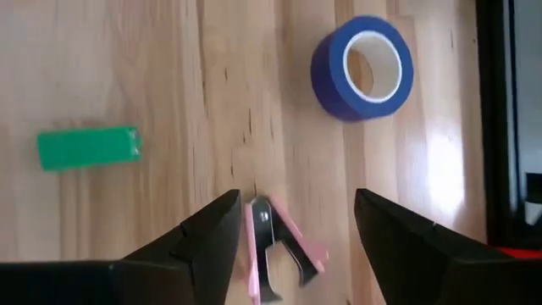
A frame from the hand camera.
* **the blue tape roll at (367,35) sideways distance from gripper (mm):** 44 right
* **end effector tip to the pink staple remover distance (mm):** 53
* **wrist frame vert delta from the tool axis to the blue tape roll (mm):** 65 up
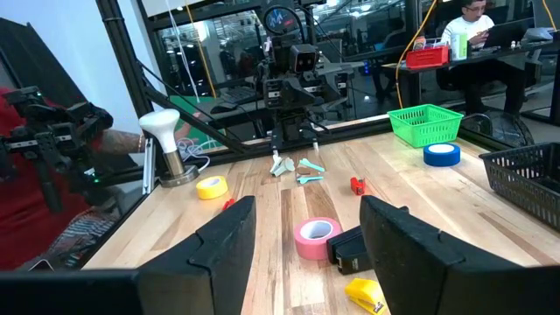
* **the pink tape sideways distance from gripper (mm):** 28 right
* **wrist frame vert delta from the tool axis to the pink tape (mm):** 161 down
